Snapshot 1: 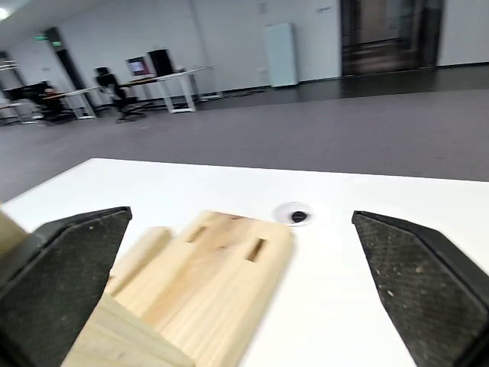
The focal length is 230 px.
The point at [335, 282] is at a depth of 23.1cm.
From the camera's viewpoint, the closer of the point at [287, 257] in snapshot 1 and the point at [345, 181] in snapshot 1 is the point at [287, 257] in snapshot 1.
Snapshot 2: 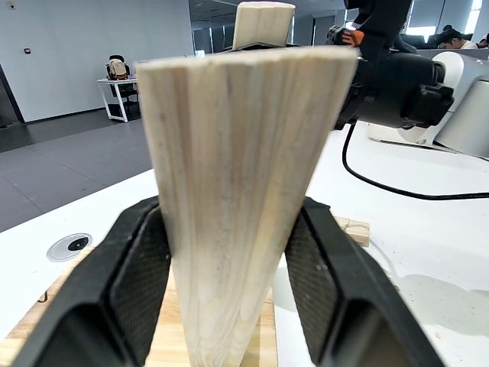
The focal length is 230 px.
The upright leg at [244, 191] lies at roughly 6.2cm from the camera.
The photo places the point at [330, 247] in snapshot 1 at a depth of 27.3cm.
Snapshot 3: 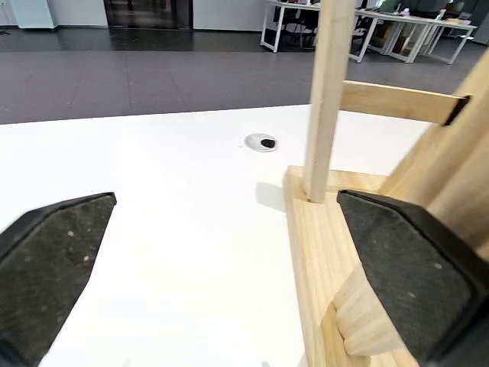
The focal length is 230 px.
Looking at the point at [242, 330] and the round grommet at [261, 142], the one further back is the round grommet at [261, 142].
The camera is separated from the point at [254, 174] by 34.0cm.
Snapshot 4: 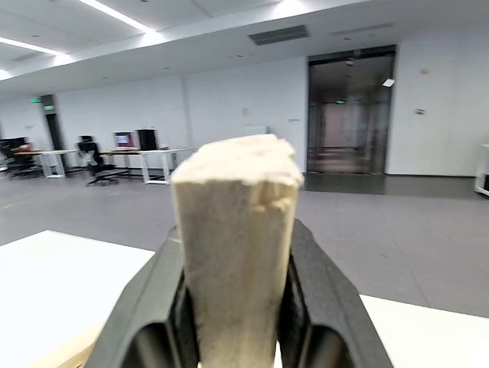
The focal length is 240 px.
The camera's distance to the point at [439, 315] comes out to 34.8cm.
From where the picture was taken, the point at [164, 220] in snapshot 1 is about 39.0cm away.
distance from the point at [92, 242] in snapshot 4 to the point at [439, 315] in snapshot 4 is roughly 77.7cm
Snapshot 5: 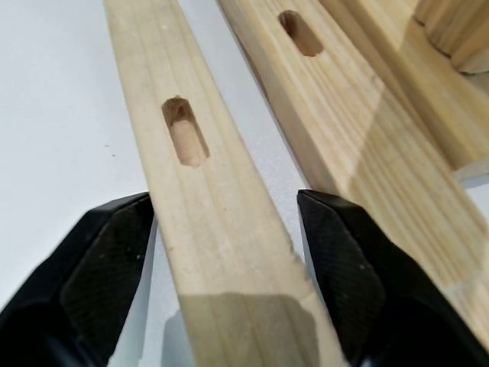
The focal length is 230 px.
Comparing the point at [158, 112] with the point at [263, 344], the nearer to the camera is the point at [263, 344].
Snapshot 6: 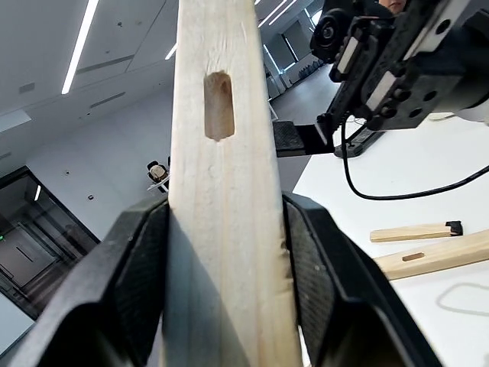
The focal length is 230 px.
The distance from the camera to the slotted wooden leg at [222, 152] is 9.1cm.
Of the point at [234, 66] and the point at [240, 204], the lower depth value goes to the point at [240, 204].
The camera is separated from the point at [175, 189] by 8.6cm.
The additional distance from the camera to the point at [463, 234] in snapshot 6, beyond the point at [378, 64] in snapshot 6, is 16.9cm.
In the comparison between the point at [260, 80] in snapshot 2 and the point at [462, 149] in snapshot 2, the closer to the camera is the point at [260, 80] in snapshot 2.
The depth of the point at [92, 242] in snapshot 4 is 64.6cm.
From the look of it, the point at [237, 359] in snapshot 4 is 6.7cm from the camera.
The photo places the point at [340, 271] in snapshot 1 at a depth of 24.1cm.
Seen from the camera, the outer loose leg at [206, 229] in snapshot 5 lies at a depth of 7.5cm.
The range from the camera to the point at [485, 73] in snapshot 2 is 15.8cm.
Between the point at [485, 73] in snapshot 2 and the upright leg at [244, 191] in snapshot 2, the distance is 21.3cm.
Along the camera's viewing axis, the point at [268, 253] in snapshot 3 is 23.6cm out.
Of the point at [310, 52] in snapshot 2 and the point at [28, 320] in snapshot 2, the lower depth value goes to the point at [310, 52] in snapshot 2.
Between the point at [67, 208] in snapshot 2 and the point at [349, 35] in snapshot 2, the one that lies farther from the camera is the point at [67, 208] in snapshot 2.
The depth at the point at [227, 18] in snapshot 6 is 11.1cm.
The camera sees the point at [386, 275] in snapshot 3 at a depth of 7.0cm.
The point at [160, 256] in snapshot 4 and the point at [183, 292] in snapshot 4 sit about 1.3cm from each other.
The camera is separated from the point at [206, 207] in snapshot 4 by 5.2cm.
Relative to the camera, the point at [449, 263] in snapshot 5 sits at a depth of 7.4cm.
